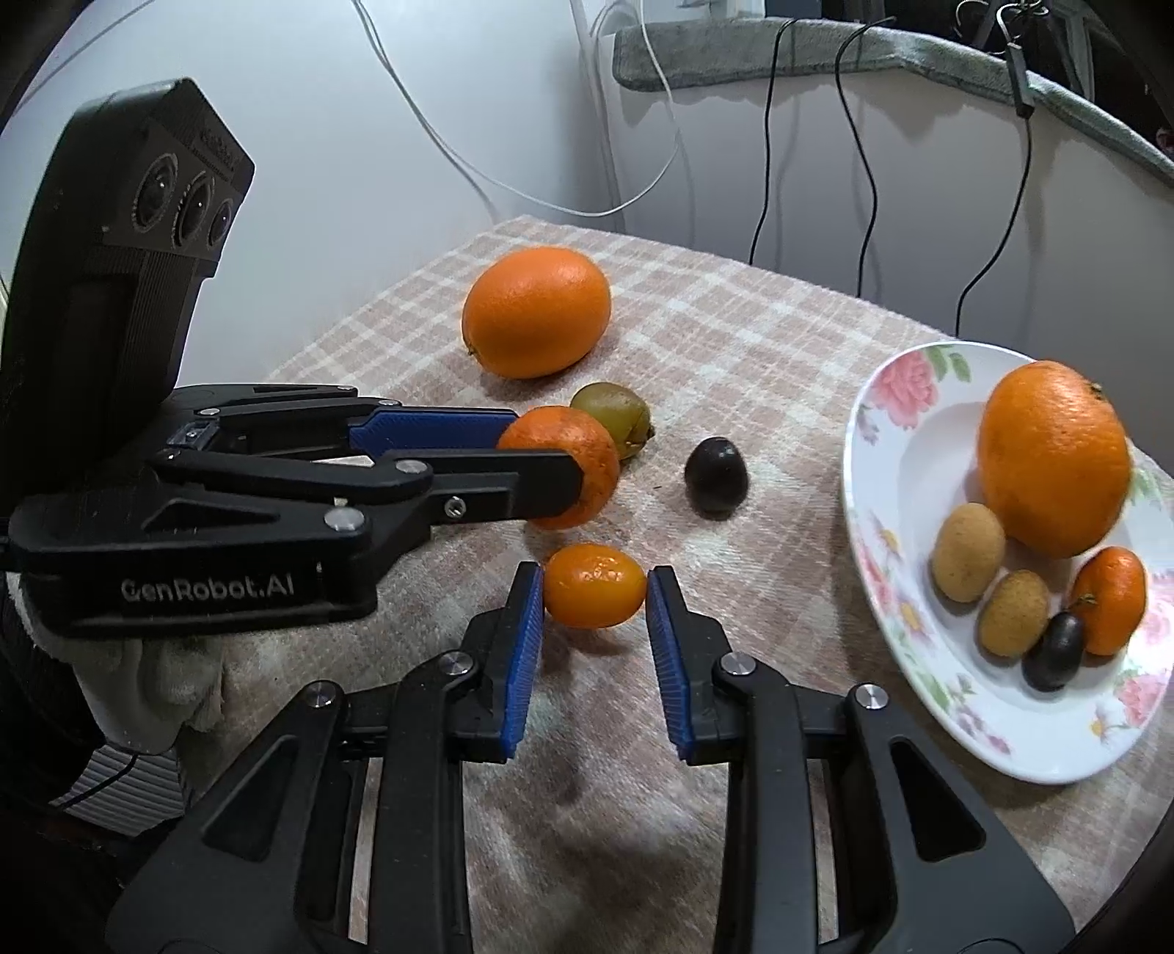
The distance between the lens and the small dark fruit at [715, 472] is 0.150 m.
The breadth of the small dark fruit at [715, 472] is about 0.022 m.
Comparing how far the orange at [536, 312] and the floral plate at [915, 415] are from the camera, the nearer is the floral plate.
